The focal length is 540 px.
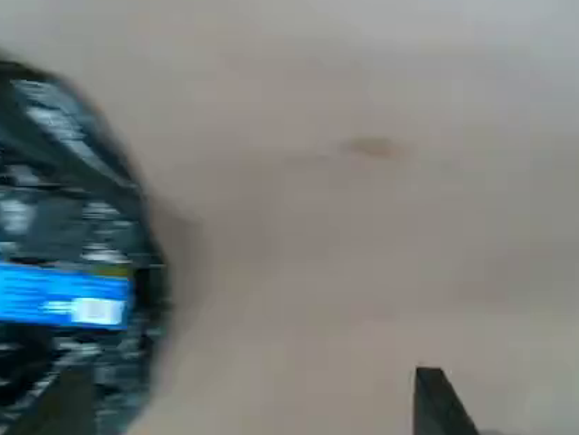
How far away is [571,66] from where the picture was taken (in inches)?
23.87

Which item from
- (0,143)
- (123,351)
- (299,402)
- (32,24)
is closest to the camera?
(0,143)

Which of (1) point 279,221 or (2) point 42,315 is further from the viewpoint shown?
(1) point 279,221

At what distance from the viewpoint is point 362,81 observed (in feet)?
1.791

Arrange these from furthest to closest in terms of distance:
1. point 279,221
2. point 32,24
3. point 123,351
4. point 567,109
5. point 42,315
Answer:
point 567,109 → point 279,221 → point 123,351 → point 42,315 → point 32,24

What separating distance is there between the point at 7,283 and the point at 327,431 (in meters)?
0.442

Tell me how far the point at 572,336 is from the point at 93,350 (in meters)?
0.643

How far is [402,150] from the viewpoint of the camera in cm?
58.7

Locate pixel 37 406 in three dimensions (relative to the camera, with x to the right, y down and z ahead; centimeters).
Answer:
(-5.4, 4.0, 11.5)

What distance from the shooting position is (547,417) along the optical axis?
824mm

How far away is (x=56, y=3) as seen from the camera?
0.445m

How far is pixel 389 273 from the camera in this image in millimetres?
644

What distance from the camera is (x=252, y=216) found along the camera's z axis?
56.9 cm

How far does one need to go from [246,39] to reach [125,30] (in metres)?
0.109

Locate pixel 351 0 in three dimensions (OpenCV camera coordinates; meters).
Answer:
(0.060, -0.208, 0.512)

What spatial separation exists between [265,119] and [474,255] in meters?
0.320

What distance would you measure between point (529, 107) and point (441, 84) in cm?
11.9

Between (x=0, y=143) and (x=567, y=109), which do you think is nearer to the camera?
(x=0, y=143)

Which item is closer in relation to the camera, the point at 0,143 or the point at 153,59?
the point at 0,143

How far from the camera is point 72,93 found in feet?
1.559

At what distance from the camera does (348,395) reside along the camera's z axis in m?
0.699

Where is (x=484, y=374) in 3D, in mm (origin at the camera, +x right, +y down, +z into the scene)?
(268, 215, 752)

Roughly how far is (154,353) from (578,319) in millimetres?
577
